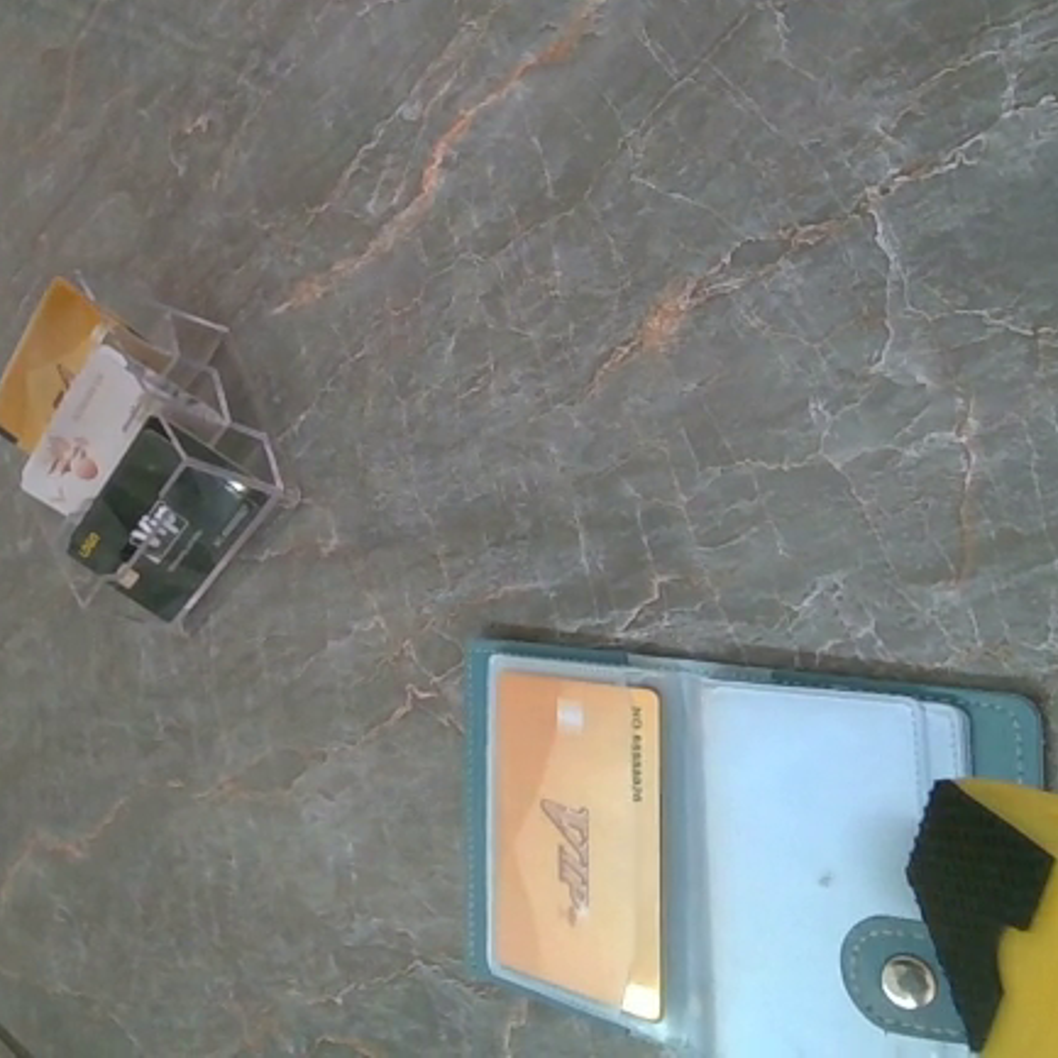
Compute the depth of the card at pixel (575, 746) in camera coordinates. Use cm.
Looking through the camera, the card at pixel (575, 746) is about 26.7 cm away.

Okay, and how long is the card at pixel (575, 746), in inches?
In real life, the card at pixel (575, 746) is about 3.4 in long.

